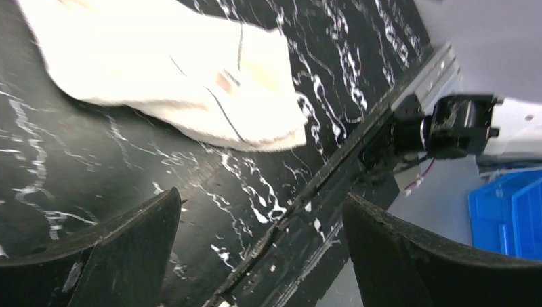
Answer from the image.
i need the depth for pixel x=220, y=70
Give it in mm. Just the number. 309
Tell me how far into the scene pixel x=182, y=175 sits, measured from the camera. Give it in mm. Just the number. 309
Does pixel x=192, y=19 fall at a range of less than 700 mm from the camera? yes
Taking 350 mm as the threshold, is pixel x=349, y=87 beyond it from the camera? yes
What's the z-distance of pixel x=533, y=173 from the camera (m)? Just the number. 0.703
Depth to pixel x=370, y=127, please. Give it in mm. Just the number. 490
